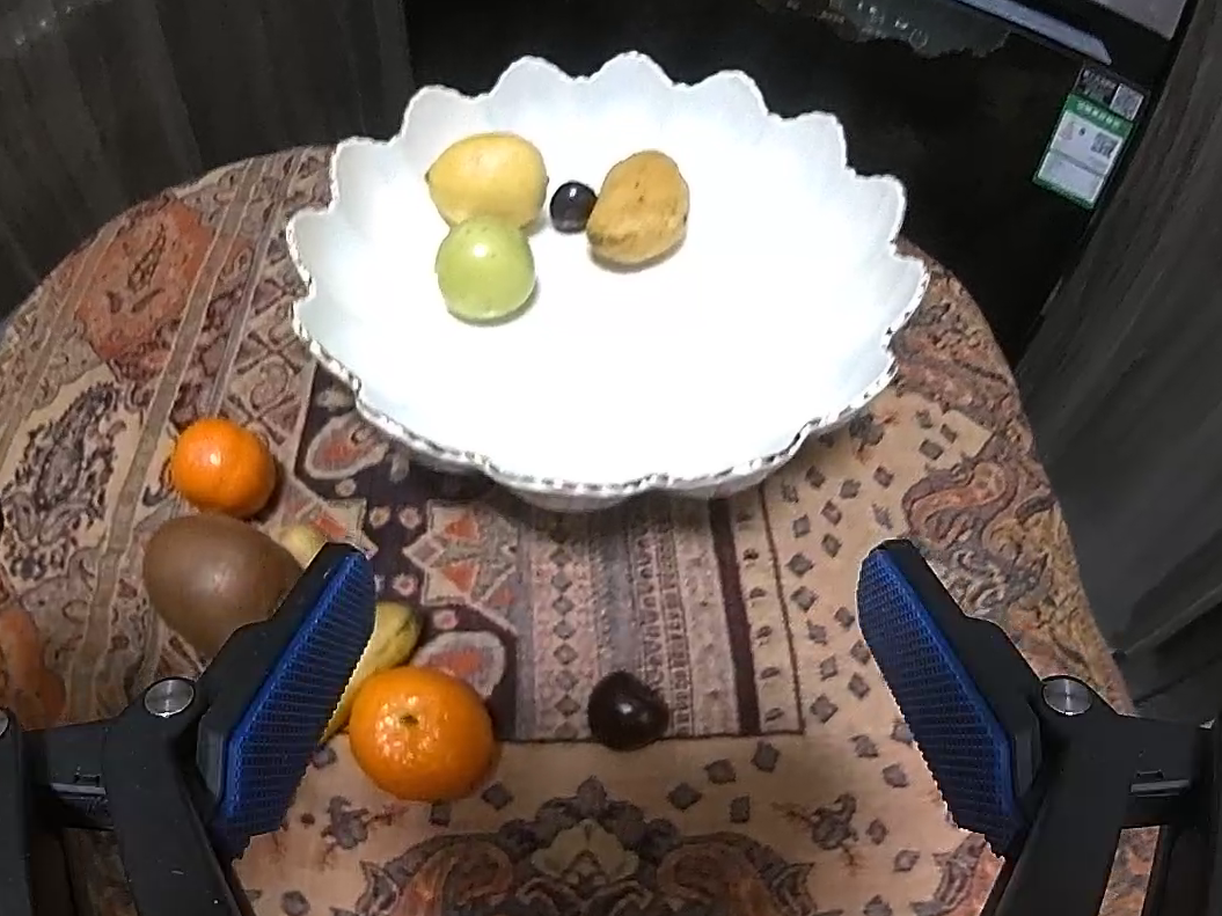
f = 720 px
Someone ordered these by distance from the lens, farthest first: the yellow fruit located at (485, 174), then the kiwi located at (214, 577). Is that correct or wrong?
=> correct
In a horizontally flipped copy of this photo, which side would the dark little fruit located at (627, 712) be on compared with the kiwi, left or right?
=> left
Dragging the mouse pointer from the tan fruit located at (639, 217) to the kiwi in this image, which way would it move, left or right?
=> left
Which of the dark little fruit located at (627, 712) or the tan fruit located at (639, 217) would a compact lightbox less easily hold for photographing?
=> the tan fruit
When packing a bag, which of the dark little fruit located at (627, 712) or the tan fruit located at (639, 217) is the less bulky item to fit in?
=> the dark little fruit
For an observer way out past the dark little fruit located at (627, 712) and the tan fruit located at (639, 217), facing the camera, which would be the foreground object, the tan fruit located at (639, 217) or the dark little fruit located at (627, 712)?
=> the tan fruit
